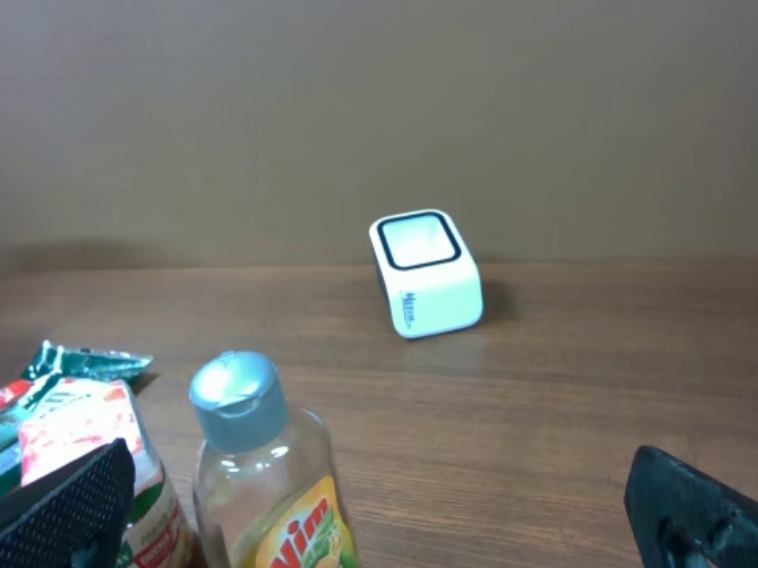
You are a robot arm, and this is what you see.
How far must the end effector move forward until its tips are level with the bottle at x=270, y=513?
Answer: ~6.2cm
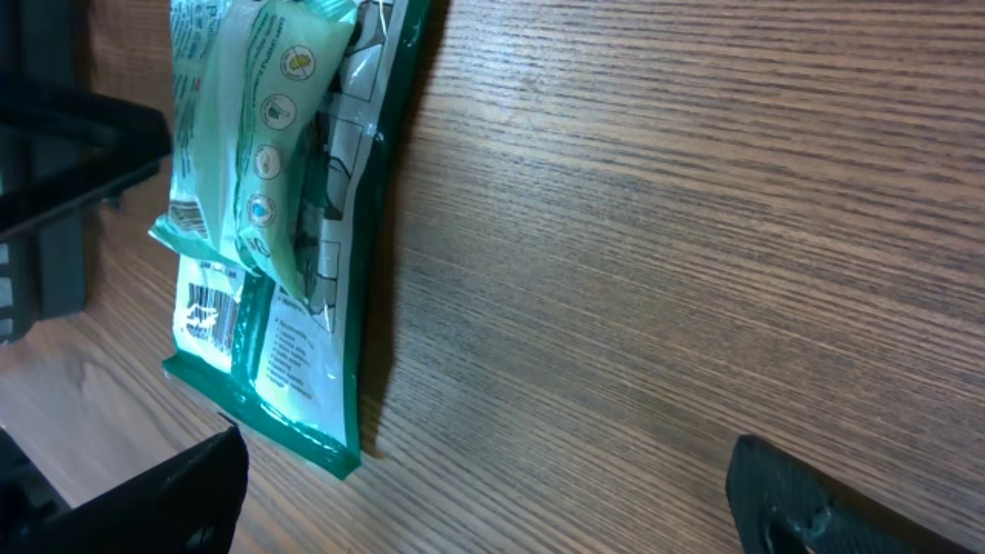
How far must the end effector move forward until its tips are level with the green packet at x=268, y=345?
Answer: ~13.6cm
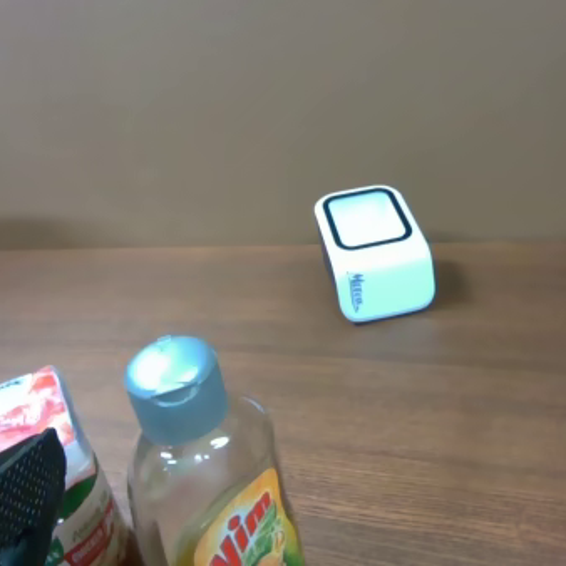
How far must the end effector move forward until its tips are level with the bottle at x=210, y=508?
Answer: ~6.2cm
